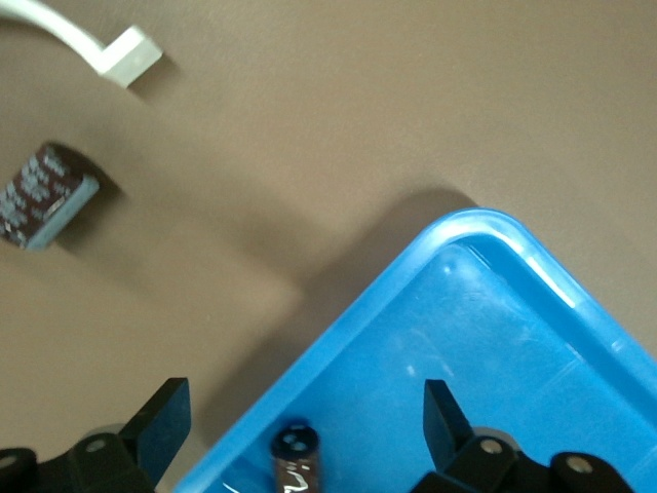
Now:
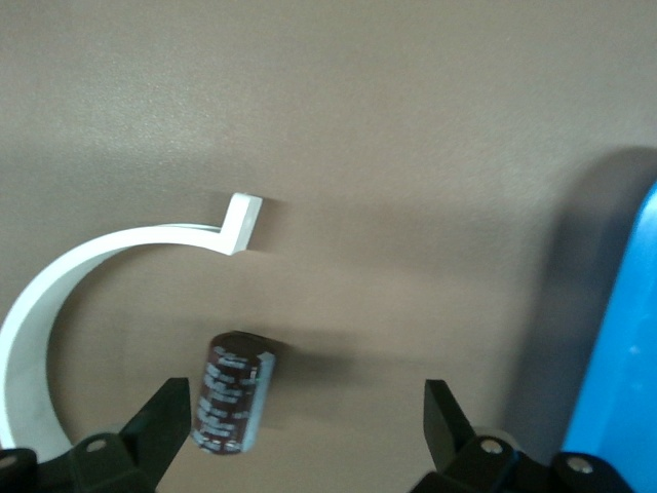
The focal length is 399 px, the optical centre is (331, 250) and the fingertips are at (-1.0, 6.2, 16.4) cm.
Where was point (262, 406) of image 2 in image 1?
[65, 223]
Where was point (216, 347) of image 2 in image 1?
[49, 147]
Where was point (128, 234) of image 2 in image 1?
out of view
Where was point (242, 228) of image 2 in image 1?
[126, 60]
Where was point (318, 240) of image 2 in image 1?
[192, 118]
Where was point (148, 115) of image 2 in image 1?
out of view
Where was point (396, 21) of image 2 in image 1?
out of view
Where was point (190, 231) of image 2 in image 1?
[78, 33]
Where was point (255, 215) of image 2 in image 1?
[148, 61]
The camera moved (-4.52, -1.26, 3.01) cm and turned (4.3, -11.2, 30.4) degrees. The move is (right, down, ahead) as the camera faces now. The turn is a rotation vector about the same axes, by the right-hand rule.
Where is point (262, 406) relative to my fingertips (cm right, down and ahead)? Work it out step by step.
Match in image 1: (65, 223)
Lens distortion: small
Corrected for the turn = (65, 223) rotated by (-4.3, 11.2, -30.4) degrees = (188, 360)
Shift in x = 188 - 262 = -74 px
Pixels from centre = 188 - 331 = -143 px
Depth = (focal length · move right - pixels from centre · move ahead) / shift = (399 · (-4.52) - (-143) · 3.01) / (-74) = (-1803.48 - (-430.43)) / (-74) = -1373.05 / (-74) = 18.6 cm
Right of the camera = (x - centre x) · depth / focal length = (262 - 331) · 18.6 / 399 = -3.2 cm
Down from the camera = (y - centre y) · depth / focal length = (406 - 250) · 18.6 / 399 = 7.3 cm
From the fingertips = (right, down, depth) - fingertips = (-3.2, 7.3, 18.6) - (-1.0, 6.2, 16.4) = (-2.2, 1.1, 2.2) cm
Between the fingers? no
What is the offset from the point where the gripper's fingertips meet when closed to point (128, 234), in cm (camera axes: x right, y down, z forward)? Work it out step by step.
Match in image 1: out of view, so can't triangulate
Depth by eye ≈ 15.9 cm
Right of the camera = (x - centre x) · depth / focal length = (128 - 331) · 15.9 / 399 = -8.1 cm
Down from the camera = (y - centre y) · depth / focal length = (234 - 250) · 15.9 / 399 = -0.6 cm
From the fingertips = (right, down, depth) - fingertips = (-8.1, -0.6, 15.9) - (-1.0, 6.2, 16.4) = (-7.1, -6.8, -0.5) cm
Between the fingers? no
